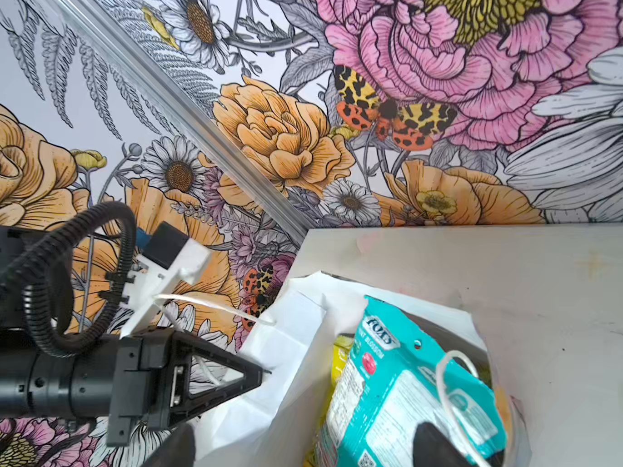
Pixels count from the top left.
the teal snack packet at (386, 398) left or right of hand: right
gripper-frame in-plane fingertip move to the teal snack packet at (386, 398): right by 0.061 m / down by 0.102 m
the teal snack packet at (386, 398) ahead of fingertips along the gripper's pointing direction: 0.102 m
